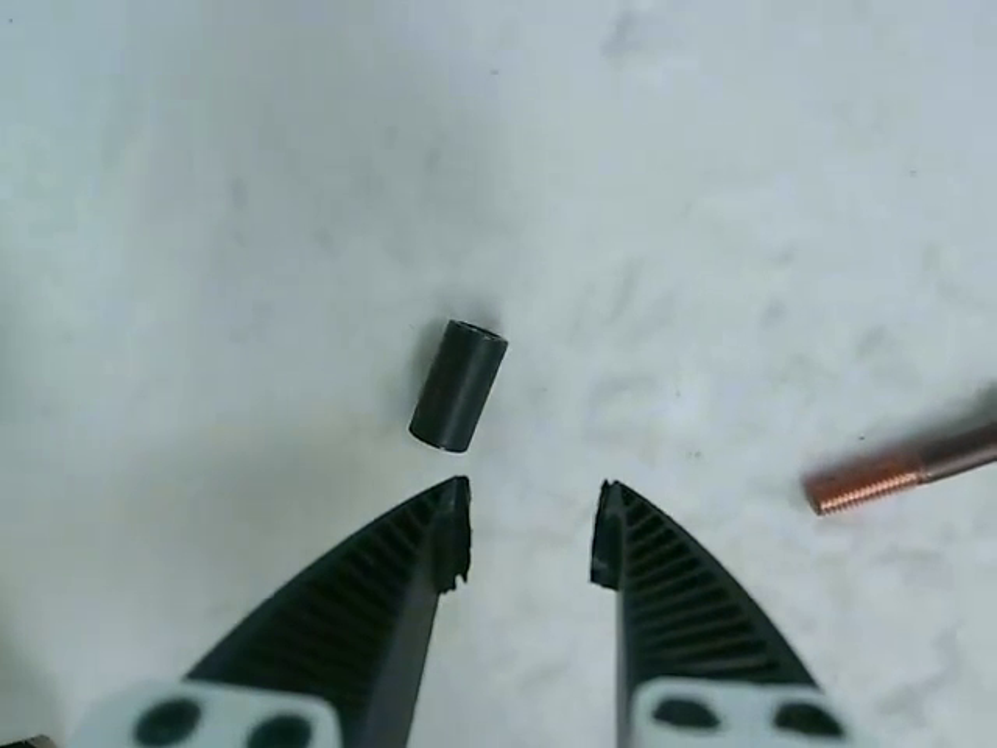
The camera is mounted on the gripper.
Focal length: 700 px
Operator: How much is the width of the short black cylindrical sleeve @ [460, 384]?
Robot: 1.8 cm
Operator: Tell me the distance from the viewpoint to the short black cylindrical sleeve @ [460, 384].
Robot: 18.8 cm
